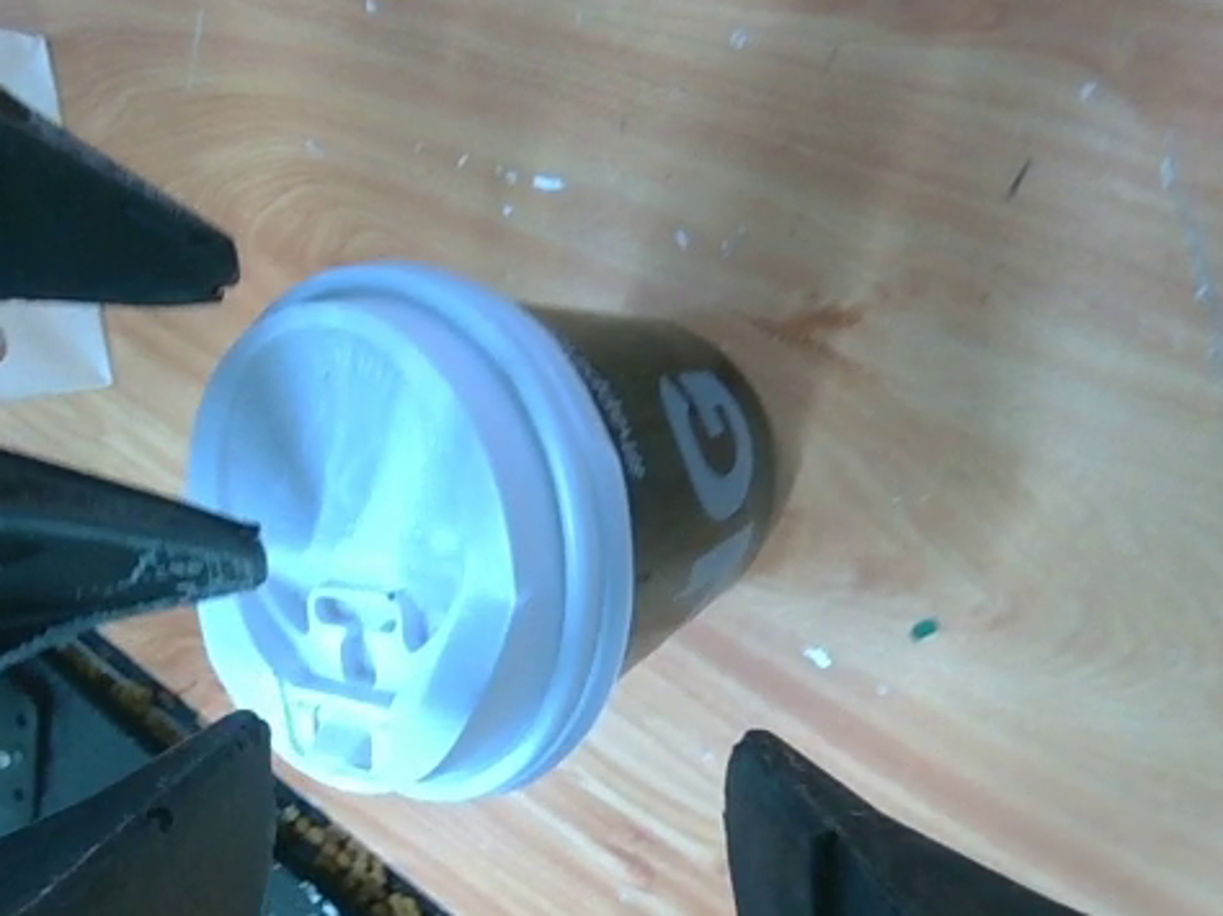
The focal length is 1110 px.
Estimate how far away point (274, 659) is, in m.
0.19
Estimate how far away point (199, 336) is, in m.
0.35
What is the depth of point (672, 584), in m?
0.20
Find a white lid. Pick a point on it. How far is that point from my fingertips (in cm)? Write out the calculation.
Where the fingertips would meet: at (497, 740), depth ≈ 14.9 cm
White lid: at (411, 651), depth ≈ 17.2 cm
Forward = object depth − fingertip depth = 17.2 − 14.9 = 2.3 cm
Right of the fingertips ≈ -1.4 cm
Down from the fingertips ≈ -1.1 cm
Total distance = √(forward² + right² + down²) = √(2.3² + (-1.4)² + (-1.1)²) = 2.9 cm
